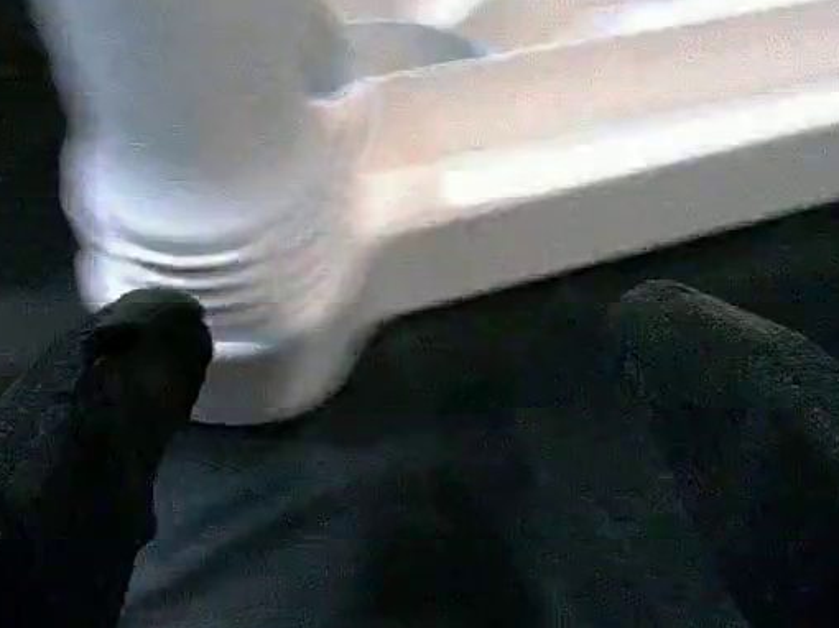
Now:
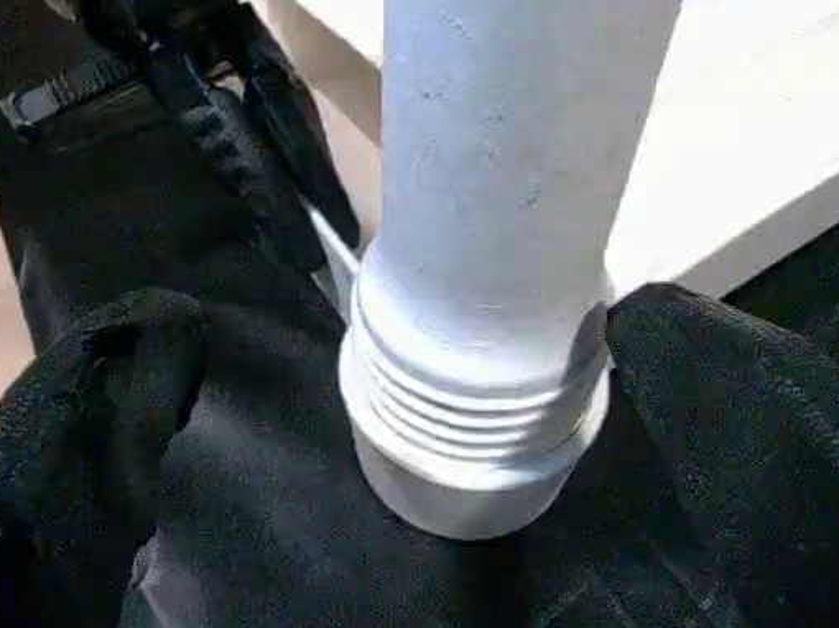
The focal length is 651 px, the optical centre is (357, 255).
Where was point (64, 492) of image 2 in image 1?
on the gripper
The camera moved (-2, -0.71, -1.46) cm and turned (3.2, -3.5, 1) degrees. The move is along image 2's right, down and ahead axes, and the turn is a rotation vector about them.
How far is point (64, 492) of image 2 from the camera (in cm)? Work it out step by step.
Match in image 1: it moves with the camera, so can't triangulate
Depth ≈ 7.0 cm
